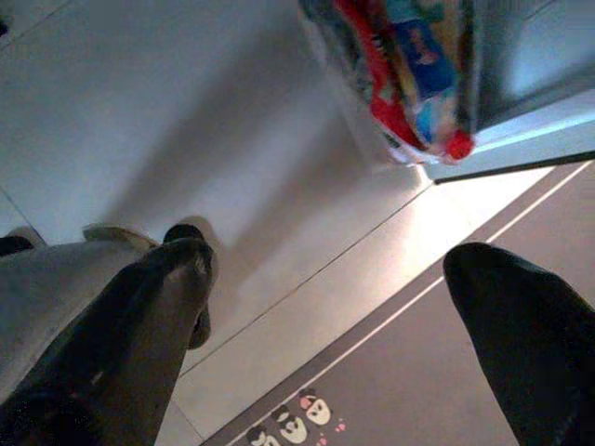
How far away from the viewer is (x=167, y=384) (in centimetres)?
7.6

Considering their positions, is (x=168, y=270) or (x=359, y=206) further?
(x=359, y=206)

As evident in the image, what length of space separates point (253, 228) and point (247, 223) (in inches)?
0.48

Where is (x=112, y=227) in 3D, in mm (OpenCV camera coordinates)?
(-299, 13, 604)

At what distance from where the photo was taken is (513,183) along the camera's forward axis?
25.90 inches

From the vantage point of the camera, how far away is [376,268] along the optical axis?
64.7 centimetres

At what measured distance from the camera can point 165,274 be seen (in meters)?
0.078

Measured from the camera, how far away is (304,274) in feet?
2.103

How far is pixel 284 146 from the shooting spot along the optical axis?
625mm

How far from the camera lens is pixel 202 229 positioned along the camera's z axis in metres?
0.622

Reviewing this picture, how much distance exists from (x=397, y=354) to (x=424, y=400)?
9.6cm

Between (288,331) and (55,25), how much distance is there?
1.989 ft

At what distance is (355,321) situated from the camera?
0.645 meters

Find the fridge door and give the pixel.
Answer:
[522,120]

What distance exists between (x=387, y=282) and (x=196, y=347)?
0.340m

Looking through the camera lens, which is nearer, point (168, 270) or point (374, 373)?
point (168, 270)

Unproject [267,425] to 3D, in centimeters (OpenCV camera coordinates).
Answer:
(-5.1, 34.8, 63.3)
